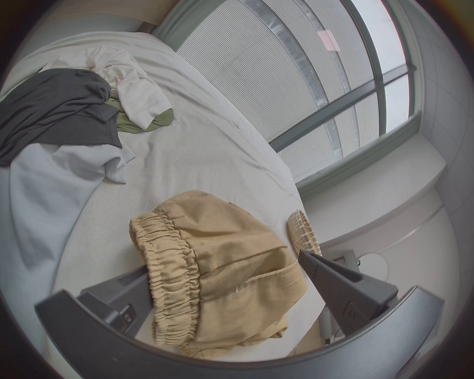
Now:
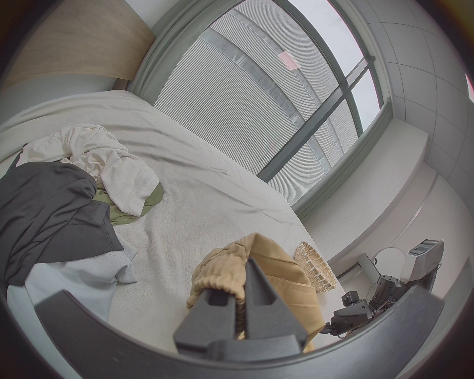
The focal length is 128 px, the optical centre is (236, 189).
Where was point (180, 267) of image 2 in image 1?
[173, 183]
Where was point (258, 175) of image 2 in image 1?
[269, 142]
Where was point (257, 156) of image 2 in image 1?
[272, 123]
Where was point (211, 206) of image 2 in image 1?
[217, 146]
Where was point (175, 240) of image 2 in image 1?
[175, 159]
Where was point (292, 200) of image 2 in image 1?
[296, 178]
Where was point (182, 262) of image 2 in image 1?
[177, 179]
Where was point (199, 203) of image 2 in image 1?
[206, 139]
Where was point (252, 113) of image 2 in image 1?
[277, 78]
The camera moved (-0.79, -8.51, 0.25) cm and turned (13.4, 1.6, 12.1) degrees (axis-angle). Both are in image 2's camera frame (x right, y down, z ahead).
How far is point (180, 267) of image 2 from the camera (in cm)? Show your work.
In image 1: (173, 183)
Lens distortion: too large to triangulate
Depth by eye ~ 21.0 cm
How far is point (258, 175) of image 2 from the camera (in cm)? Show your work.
In image 1: (269, 142)
Lens distortion: small
Corrected for the turn = (269, 142) rotated by (-13.4, -1.6, -12.1) degrees = (257, 169)
Parallax in y = 169 - 175 = -6 px, too small to triangulate
Depth by eye ~ 153.6 cm
